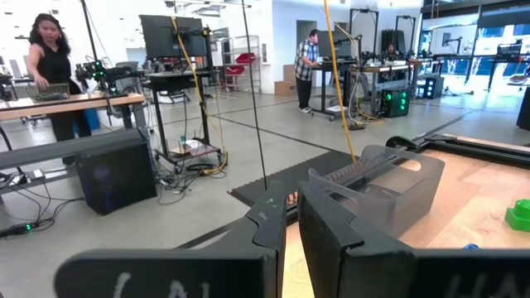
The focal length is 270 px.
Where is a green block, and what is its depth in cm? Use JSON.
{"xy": [516, 218], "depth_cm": 37.6}
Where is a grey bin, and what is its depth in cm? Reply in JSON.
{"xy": [385, 190], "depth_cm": 49.8}
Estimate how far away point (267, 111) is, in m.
5.039
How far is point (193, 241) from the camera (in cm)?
169.6
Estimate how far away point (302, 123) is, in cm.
437.2
